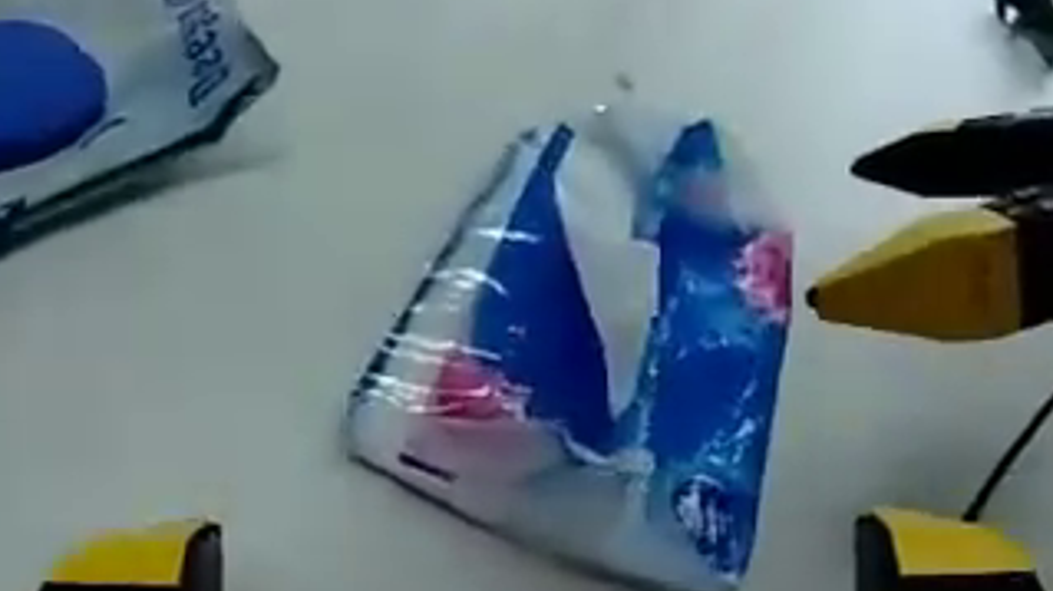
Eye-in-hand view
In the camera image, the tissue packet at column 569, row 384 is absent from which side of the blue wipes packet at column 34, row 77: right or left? left
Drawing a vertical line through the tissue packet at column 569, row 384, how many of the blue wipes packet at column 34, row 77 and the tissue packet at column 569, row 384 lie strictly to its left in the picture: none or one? one
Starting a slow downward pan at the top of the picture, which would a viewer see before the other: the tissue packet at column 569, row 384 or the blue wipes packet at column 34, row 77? the blue wipes packet
